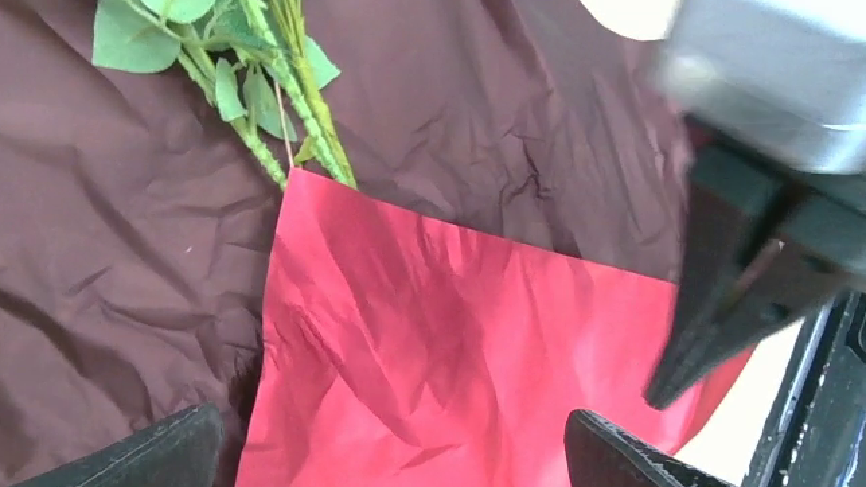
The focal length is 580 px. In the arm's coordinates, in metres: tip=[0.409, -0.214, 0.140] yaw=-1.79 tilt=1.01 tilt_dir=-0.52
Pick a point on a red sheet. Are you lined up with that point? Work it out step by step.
Red sheet: pixel (449, 334)
Going straight down, the gripper lands at: (286, 403)
Offset right in the picture ≈ 0.085 m
Offset up in the picture ≈ 0.034 m
Picture right, in the arm's axes = (cos(yaw), sin(yaw)) = (cos(-1.79), sin(-1.79)) = (-0.217, -0.976)
Picture up, in the arm's axes = (-sin(yaw), cos(yaw)) = (0.976, -0.217)
Move = offset right × picture right + offset up × picture up = 0.085 × (-0.217, -0.976) + 0.034 × (0.976, -0.217) = (0.015, -0.090) m
Target = tip + move = (0.409, -0.214) + (0.015, -0.090) = (0.424, -0.304) m
Distance to move = √(0.015² + (-0.090)²) = 0.091 m
Lined up (within 0.02 m)? 0.091 ≥ 0.02, so no
